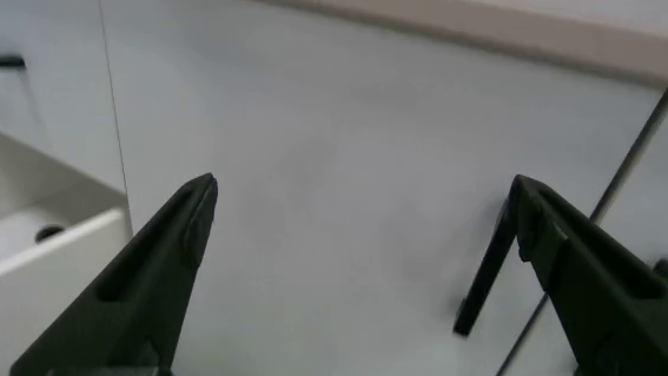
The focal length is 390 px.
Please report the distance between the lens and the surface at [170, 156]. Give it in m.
0.35 m.

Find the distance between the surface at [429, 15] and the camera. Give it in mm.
205 mm.

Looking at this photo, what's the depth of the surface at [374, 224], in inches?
11 in.

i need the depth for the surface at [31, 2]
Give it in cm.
35 cm.

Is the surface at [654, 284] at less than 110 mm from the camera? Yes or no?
Yes.

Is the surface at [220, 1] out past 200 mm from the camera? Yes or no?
Yes.

